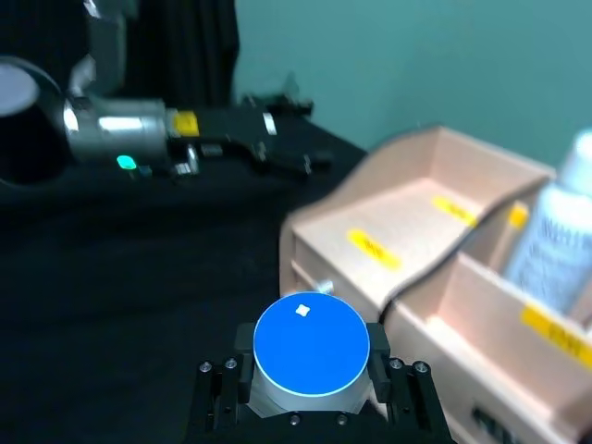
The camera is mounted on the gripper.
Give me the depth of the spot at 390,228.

around 30.2 cm

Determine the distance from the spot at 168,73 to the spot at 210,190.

around 55.0 cm

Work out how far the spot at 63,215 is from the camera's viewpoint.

around 44.2 cm

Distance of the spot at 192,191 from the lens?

around 50.0 cm

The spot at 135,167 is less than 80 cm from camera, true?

yep

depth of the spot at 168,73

around 90.3 cm

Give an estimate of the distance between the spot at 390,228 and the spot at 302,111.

around 16.0 cm

